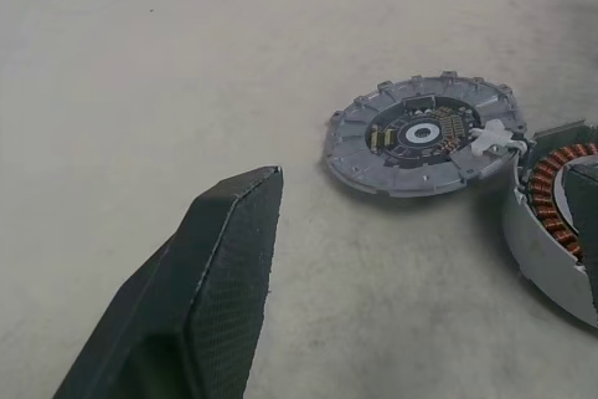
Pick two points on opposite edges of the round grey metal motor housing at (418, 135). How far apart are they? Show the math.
Physical span ≈ 8.1 cm
Edges: (325, 153), (521, 117)
Apparent span = sqrt((521 - 325)^2 + (153 - 117)^2) = 199 px
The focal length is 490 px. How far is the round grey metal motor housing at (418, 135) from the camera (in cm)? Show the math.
Depth = focal length * physical span / apparent span = 490 * 8.1 / 199 = 19.9 cm
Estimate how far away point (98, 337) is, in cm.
5.9
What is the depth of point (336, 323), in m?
0.15
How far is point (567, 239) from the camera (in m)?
0.15
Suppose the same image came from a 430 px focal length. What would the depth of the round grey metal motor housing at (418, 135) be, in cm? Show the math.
Depth = focal length * physical span / apparent span = 430 * 8.1 / 199 = 17.5 cm
